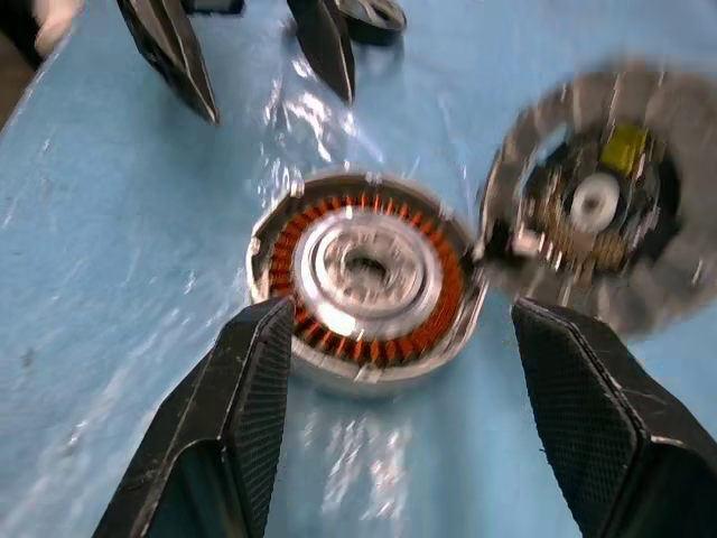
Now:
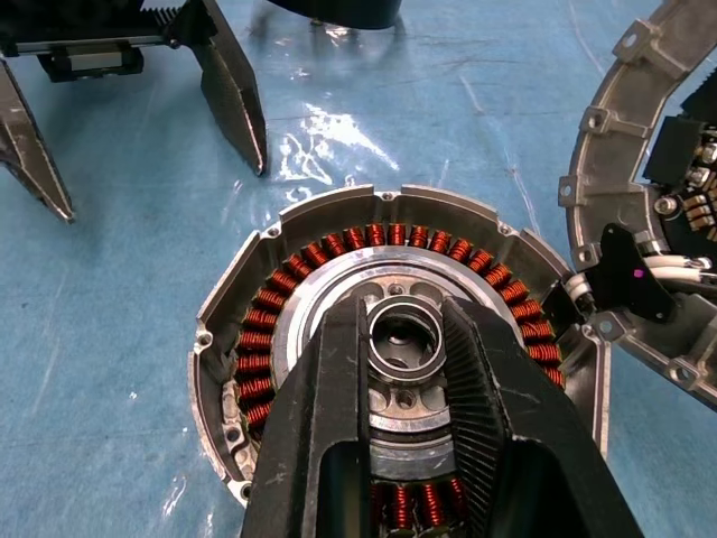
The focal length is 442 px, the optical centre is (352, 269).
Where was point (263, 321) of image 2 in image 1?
[288, 243]
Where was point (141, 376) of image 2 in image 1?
[194, 272]
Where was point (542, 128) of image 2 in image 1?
[491, 148]
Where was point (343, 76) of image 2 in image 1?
hidden
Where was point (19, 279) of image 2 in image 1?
[107, 196]
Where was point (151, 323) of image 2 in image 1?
[202, 240]
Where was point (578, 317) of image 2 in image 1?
[474, 271]
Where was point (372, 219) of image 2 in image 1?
[361, 194]
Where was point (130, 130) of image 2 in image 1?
hidden
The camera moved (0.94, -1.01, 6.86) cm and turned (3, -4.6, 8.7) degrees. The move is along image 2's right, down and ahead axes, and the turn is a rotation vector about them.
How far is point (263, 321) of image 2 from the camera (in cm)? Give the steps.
In image 1: (288, 243)
Lens distortion: small
With the camera's turn undone = (288, 243) rotated by (-3, 4.6, -8.7) degrees = (322, 273)
Disparity in x = 322 − 263 = 59 px
Pixels from centre = 322 − 352 = -30 px
Depth = (focal length × move right − pixels from centre × move ahead) ÷ disparity = (442 × 0.94 − (-30) × 6.86) ÷ 59 = (415.48 − (-205.8)) ÷ 59 = 621.28 ÷ 59 = 10.5 cm
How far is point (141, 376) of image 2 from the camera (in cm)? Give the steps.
In image 1: (194, 272)
Lens distortion: small
With the camera's turn undone = (194, 272) rotated by (-3, 4.6, -8.7) degrees = (236, 315)
Disparity in x = 236 − 141 = 95 px
Pixels from centre = 236 − 352 = -116 px
Depth = (focal length × move right − pixels from centre × move ahead) ÷ disparity = (442 × 0.94 − (-116) × 6.86) ÷ 95 = (415.48 − (-795.76)) ÷ 95 = 1211.24 ÷ 95 = 12.7 cm
